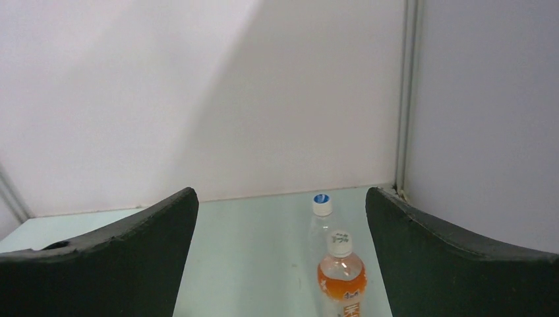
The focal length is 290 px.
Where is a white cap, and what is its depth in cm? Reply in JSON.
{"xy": [340, 244], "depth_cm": 33.3}
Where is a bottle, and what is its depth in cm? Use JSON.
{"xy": [342, 275], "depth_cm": 33.8}
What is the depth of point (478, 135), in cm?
48.0
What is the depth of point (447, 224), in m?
0.091
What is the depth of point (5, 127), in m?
0.783
